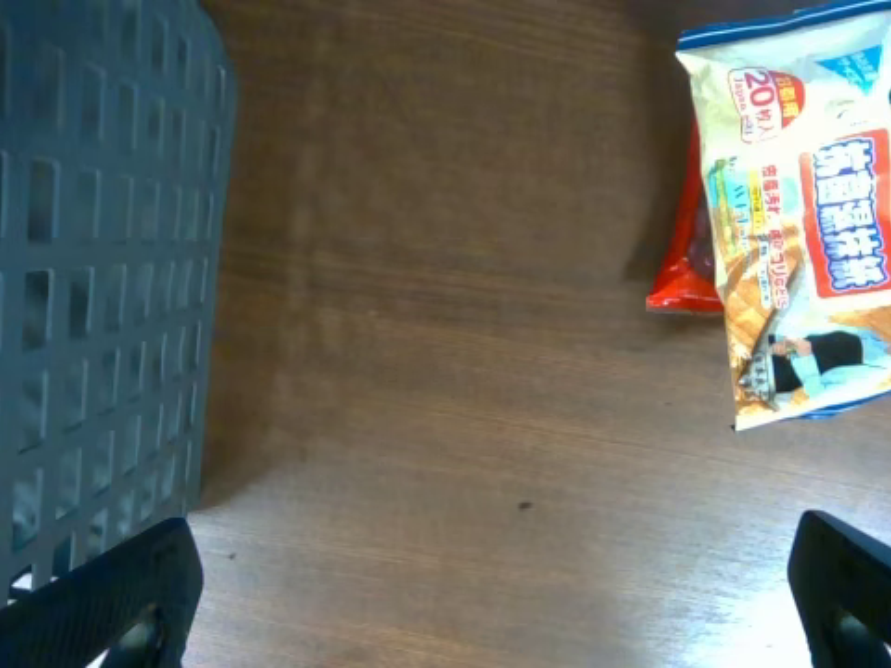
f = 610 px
- claw tip to the snack bag at pixel (841, 334) distance: 28 cm
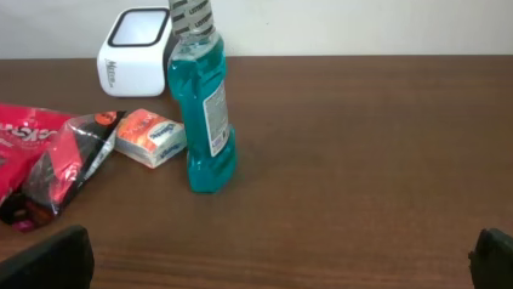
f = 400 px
- claw tip to the small box at pixel (150, 135) distance: 33 cm
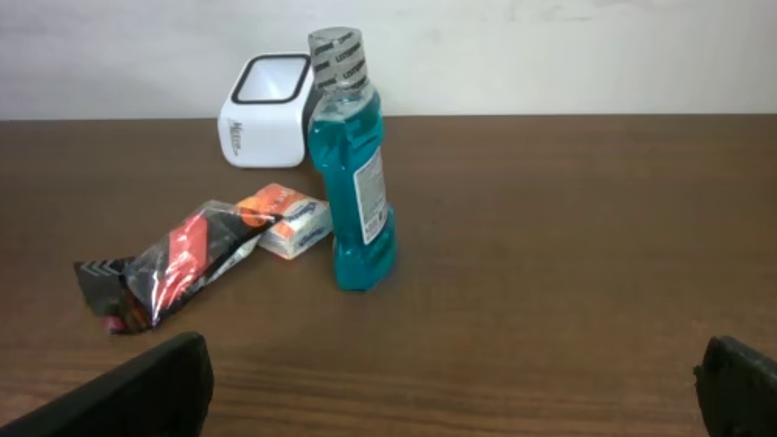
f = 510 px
- claw tip to the blue bottle at pixel (348, 128) distance: 22 cm
